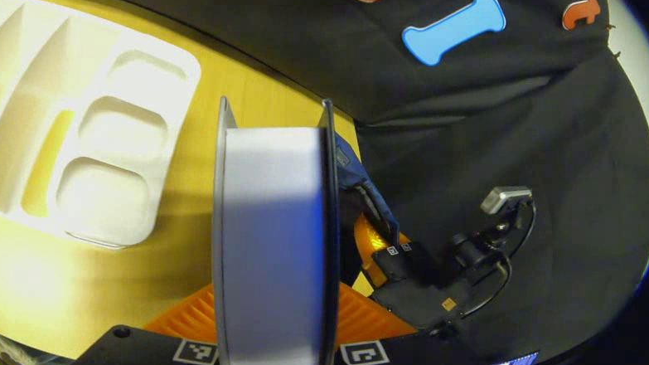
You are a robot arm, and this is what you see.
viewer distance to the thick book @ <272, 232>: 9.3 cm
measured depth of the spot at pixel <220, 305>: 7.9 cm
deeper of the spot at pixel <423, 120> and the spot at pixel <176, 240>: the spot at pixel <423, 120>
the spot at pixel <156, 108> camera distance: 22.6 cm
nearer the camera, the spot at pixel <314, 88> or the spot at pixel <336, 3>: the spot at pixel <336, 3>
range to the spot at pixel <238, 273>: 8.7 cm
